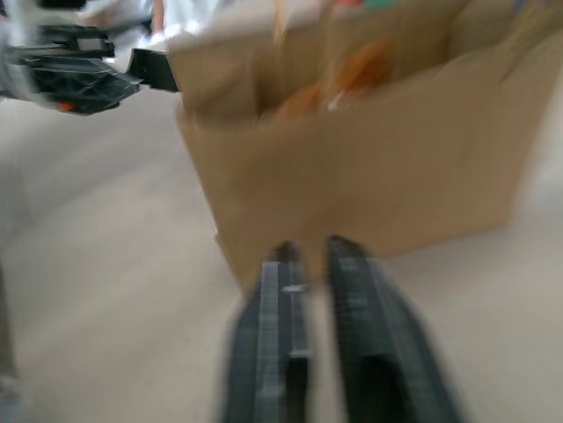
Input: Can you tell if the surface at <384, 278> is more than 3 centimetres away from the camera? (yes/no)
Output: Yes
